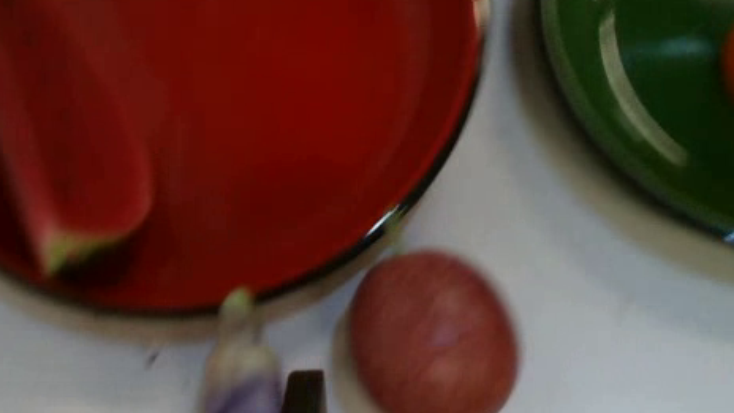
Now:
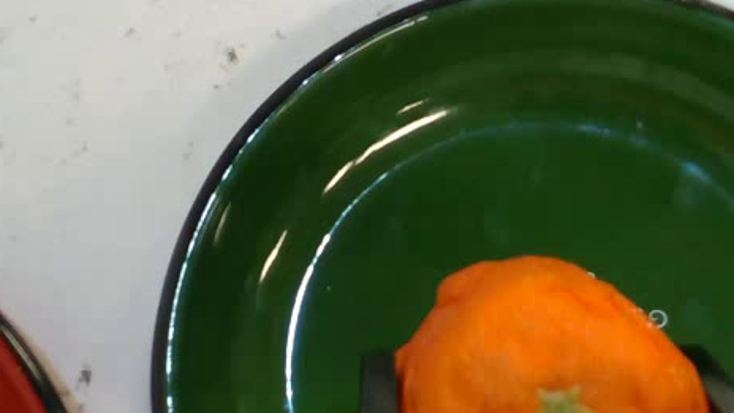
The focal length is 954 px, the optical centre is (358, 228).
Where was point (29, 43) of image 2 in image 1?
out of view
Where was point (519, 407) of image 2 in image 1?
out of view
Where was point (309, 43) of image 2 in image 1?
out of view
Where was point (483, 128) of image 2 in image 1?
out of view
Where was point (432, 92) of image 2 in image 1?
out of view
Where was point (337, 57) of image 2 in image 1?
out of view
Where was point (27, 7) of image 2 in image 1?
out of view
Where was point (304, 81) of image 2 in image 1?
out of view
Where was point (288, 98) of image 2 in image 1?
out of view
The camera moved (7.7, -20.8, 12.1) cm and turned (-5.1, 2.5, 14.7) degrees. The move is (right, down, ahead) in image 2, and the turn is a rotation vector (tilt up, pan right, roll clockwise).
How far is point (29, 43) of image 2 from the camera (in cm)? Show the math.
Match in image 1: out of view, so can't triangulate
Depth by eye ≈ 32.8 cm
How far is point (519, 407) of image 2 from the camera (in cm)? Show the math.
Match in image 1: out of view, so can't triangulate
Depth by eye ≈ 15.4 cm
